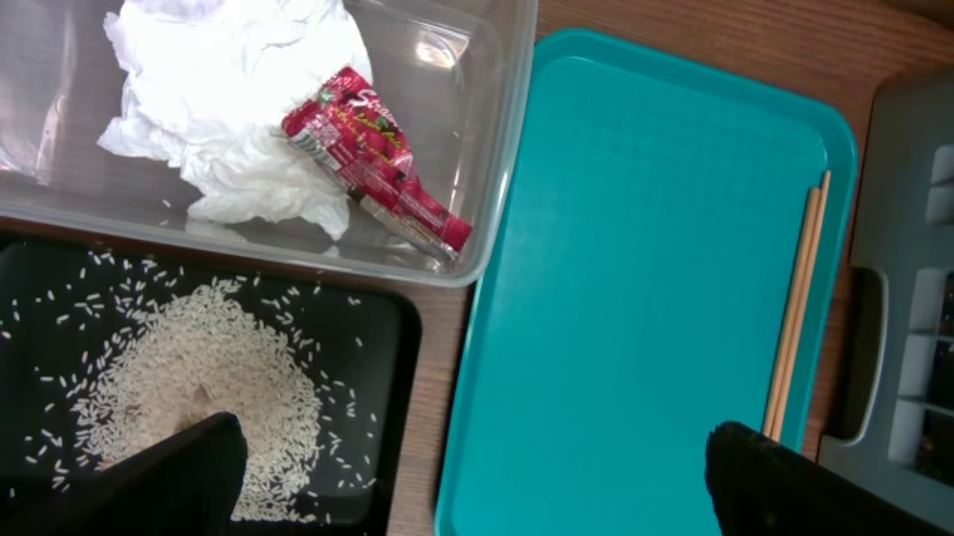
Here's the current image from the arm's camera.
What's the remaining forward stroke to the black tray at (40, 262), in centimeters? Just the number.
19.7
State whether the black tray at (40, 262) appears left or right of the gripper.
left
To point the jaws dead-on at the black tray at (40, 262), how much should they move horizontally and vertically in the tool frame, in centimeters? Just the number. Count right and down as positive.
-27.0, 5.4
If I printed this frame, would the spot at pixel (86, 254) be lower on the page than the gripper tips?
no
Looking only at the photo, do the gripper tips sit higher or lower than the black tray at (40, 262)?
lower
